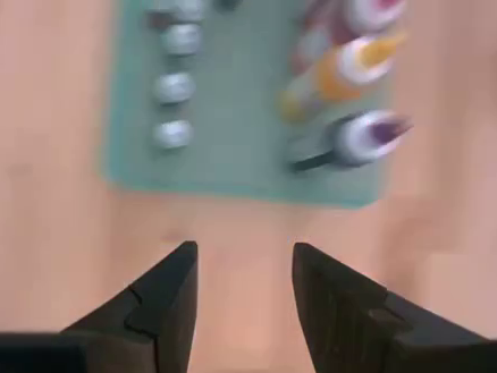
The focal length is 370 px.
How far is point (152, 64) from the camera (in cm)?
28.5
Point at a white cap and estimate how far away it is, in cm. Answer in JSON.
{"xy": [183, 34], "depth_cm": 25.3}
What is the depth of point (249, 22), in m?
0.302
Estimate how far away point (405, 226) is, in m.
0.328
